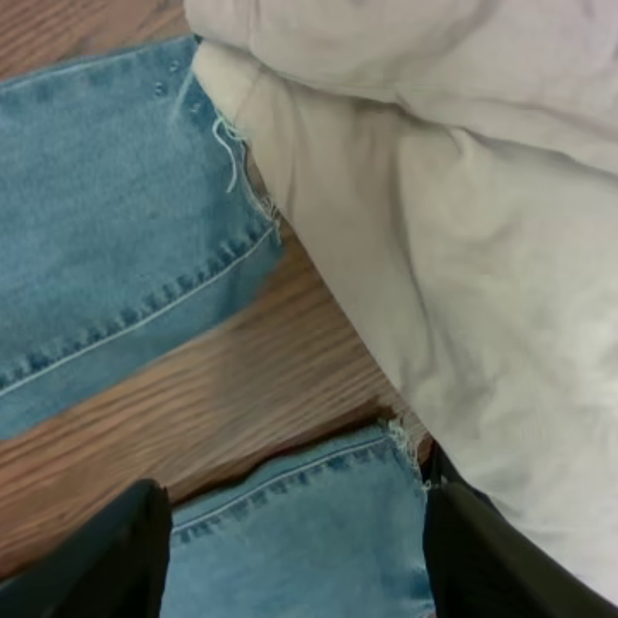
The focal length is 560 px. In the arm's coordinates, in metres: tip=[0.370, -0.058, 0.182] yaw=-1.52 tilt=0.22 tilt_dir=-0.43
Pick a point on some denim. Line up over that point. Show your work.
Denim: pixel (4, 242)
Spot straight below the gripper: (259, 289)
Error right in the picture ~ -0.120 m
Error up in the picture ~ 0.024 m
Picture right, in the arm's axes = (cos(yaw), sin(yaw)) = (cos(-1.52), sin(-1.52)) = (0.051, -0.999)
Picture up, in the arm's axes = (-sin(yaw), cos(yaw)) = (0.999, 0.051)
Move = error right * picture right + error up * picture up = -0.120 * (0.051, -0.999) + 0.024 * (0.999, 0.051) = (0.018, 0.121) m
Goal = tip + move = (0.370, -0.058) + (0.018, 0.121) = (0.388, 0.063) m
Distance to move = sqrt(0.018**2 + 0.121**2) = 0.122 m
Already lined up (within 0.02 m)? 0.122 >= 0.02, so no
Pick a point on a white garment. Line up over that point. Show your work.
White garment: pixel (558, 194)
Spot straight below the gripper: (259, 289)
Error right in the picture ~ 0.135 m
Error up in the picture ~ 0.047 m
Picture right, in the arm's axes = (cos(yaw), sin(yaw)) = (cos(-1.52), sin(-1.52)) = (0.051, -0.999)
Picture up, in the arm's axes = (-sin(yaw), cos(yaw)) = (0.999, 0.051)
Move = error right * picture right + error up * picture up = 0.135 * (0.051, -0.999) + 0.047 * (0.999, 0.051) = (0.054, -0.132) m
Goal = tip + move = (0.370, -0.058) + (0.054, -0.132) = (0.424, -0.190) m
Distance to move = sqrt(0.054**2 + (-0.132)**2) = 0.143 m
Already lined up (within 0.02 m)? 0.143 >= 0.02, so no
